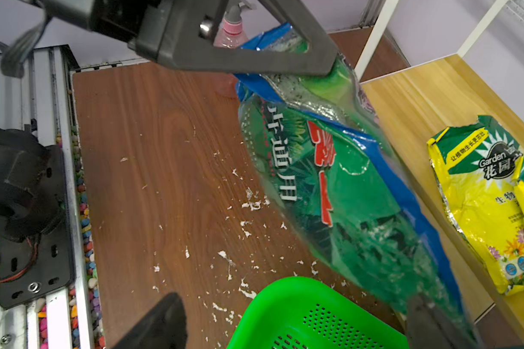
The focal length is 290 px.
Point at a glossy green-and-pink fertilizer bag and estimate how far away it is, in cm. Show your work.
Location: (327, 164)
Endpoints: (296, 233), (402, 178)
Size in the image = √((402 − 296)² + (233 − 178)²) = 119 px
Actual size ≈ 6.5 cm
Depth = focal length × actual size ÷ size in the image = 290 × 6.5 ÷ 119 = 15.8 cm
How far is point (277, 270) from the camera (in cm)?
41.6
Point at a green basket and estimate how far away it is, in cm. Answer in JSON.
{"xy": [304, 332], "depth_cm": 37.6}
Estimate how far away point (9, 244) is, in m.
0.355
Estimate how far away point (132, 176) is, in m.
0.443
